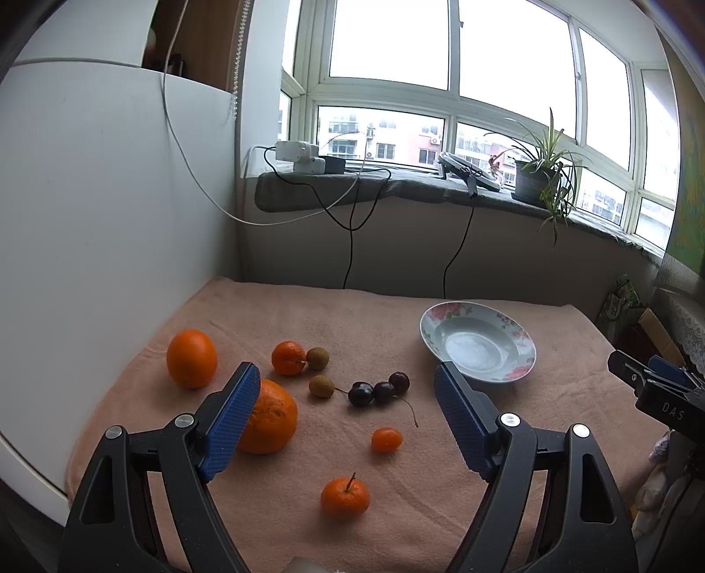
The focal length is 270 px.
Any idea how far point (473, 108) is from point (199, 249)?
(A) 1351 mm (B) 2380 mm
(A) 1351 mm
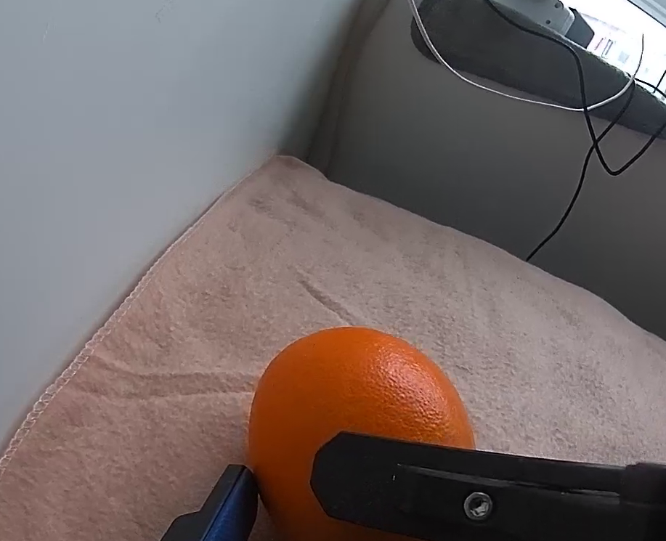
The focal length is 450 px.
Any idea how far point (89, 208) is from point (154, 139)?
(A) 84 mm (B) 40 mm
(B) 40 mm
